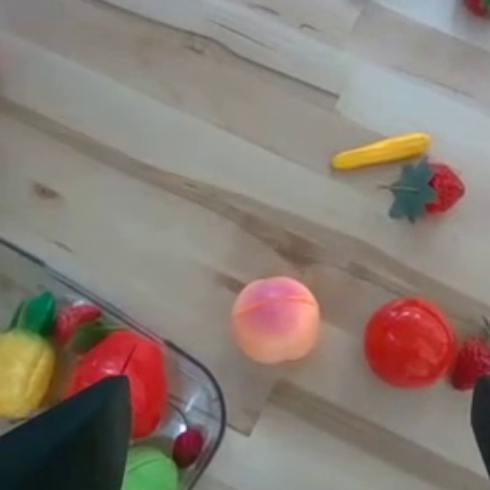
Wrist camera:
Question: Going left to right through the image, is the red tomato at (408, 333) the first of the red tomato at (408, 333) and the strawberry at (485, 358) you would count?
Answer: Yes

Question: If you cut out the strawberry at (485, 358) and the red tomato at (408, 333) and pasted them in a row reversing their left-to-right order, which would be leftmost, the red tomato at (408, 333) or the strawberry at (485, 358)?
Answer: The strawberry

